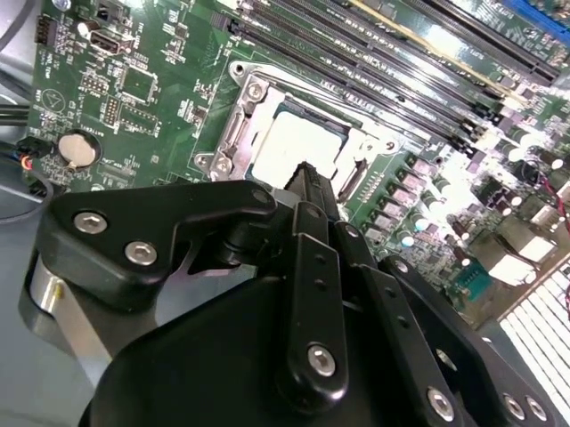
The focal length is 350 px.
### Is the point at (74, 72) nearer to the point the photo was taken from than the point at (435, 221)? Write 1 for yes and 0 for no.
1

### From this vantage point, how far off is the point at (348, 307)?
9.4 cm

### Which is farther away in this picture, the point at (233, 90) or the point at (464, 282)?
the point at (464, 282)

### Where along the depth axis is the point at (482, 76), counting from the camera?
18.4 cm

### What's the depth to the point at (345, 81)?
18.5 cm

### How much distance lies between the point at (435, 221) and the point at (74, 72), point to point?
23.0 cm

